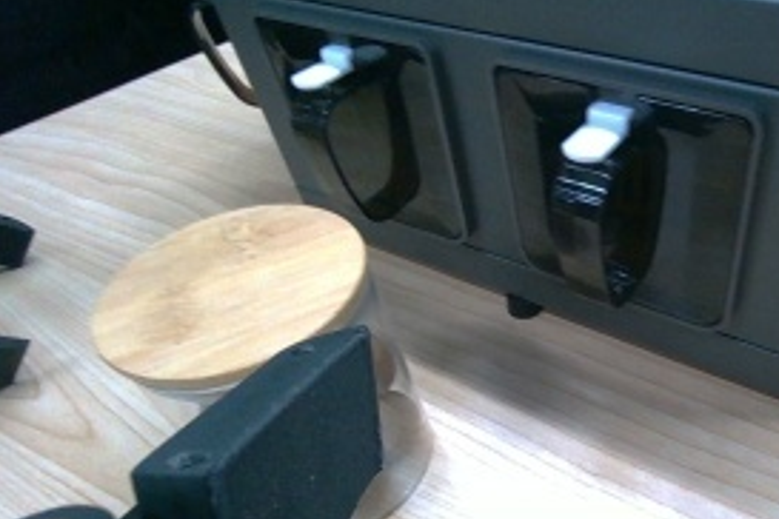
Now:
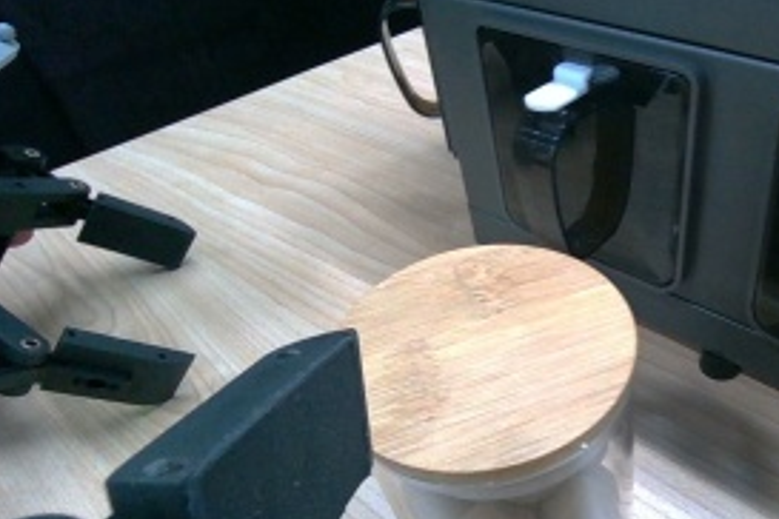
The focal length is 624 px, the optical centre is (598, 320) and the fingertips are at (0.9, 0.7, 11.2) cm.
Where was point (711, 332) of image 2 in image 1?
[503, 275]
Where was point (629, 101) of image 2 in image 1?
[389, 75]
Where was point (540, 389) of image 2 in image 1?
[273, 312]
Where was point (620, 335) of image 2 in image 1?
[348, 266]
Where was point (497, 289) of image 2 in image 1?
[255, 240]
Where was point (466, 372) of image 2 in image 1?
[214, 305]
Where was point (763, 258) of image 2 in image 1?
[515, 201]
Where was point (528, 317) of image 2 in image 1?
[276, 260]
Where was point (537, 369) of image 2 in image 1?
[274, 298]
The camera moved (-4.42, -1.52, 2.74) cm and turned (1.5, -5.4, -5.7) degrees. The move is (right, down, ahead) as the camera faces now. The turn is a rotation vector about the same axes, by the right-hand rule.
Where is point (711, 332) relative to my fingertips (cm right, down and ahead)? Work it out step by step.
Same point in image 1: (503, 275)
Lens distortion: small
Corrected for the turn = (503, 275) rotated by (-1.5, 5.4, 5.7) degrees = (567, 286)
Disparity in x = 567 - 711 = -144 px
Pixels from centre = 567 - 598 = -31 px
Depth = (focal length × move right - pixels from centre × move ahead) / disparity = (624 × (-4.42) - (-31) × 2.74) / (-144) = (-2758.08 - (-84.94)) / (-144) = -2673.14 / (-144) = 18.6 cm
Right of the camera = (x - centre x) × depth / focal length = (711 - 598) × 18.6 / 624 = 3.4 cm
Down from the camera = (y - centre y) × depth / focal length = (332 - 320) × 18.6 / 624 = 0.4 cm
From the fingertips = (right, down, depth) - fingertips = (3.4, 0.4, 18.6) - (0.9, 0.7, 11.2) = (2.5, -0.3, 7.4) cm
Would closing now pinch that exact spot? no
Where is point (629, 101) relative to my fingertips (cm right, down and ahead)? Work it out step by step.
Same point in image 1: (389, 75)
Lens distortion: small
Corrected for the turn = (389, 75) rotated by (-1.5, 5.4, 5.7) degrees = (478, 83)
Disparity in x = 478 - 629 = -151 px
Pixels from centre = 478 - 598 = -120 px
Depth = (focal length × move right - pixels from centre × move ahead) / disparity = (624 × (-4.42) - (-120) × 2.74) / (-151) = (-2758.08 - (-328.8)) / (-151) = -2429.28 / (-151) = 16.1 cm
Right of the camera = (x - centre x) × depth / focal length = (629 - 598) × 16.1 / 624 = 0.8 cm
Down from the camera = (y - centre y) × depth / focal length = (101 - 320) × 16.1 / 624 = -5.7 cm
From the fingertips = (right, down, depth) - fingertips = (0.8, -5.7, 16.1) - (0.9, 0.7, 11.2) = (-0.1, -6.4, 4.9) cm
Would closing now pinch that exact spot? no
